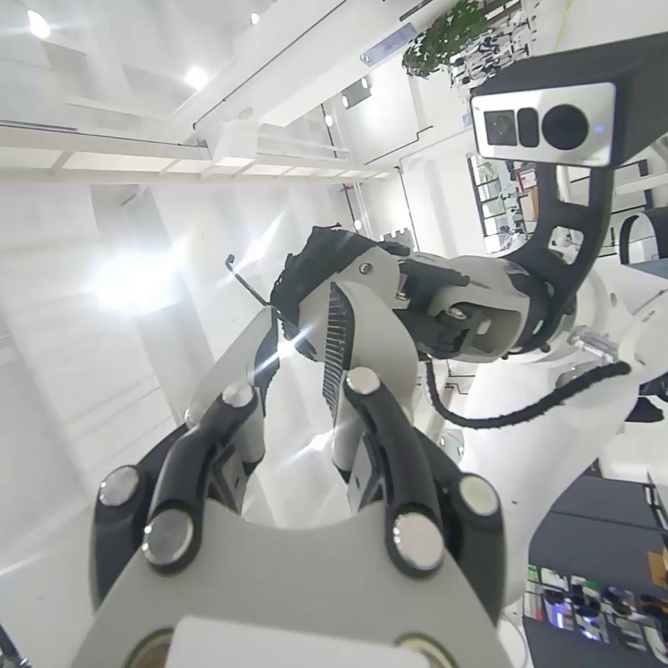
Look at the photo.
[request] Do you know how wide the potted plant is? Tell me briefly.
[reply] That'd be about 0.51 m.
